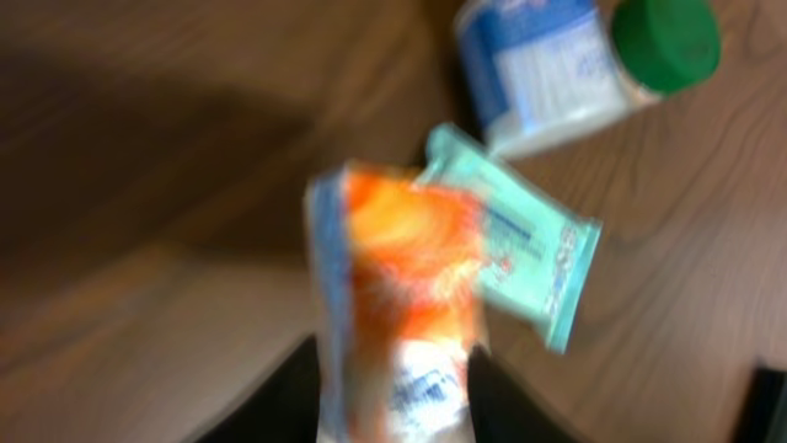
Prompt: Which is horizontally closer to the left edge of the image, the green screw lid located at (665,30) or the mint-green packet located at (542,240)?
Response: the mint-green packet

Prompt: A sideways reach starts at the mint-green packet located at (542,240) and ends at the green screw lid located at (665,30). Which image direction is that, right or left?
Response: right

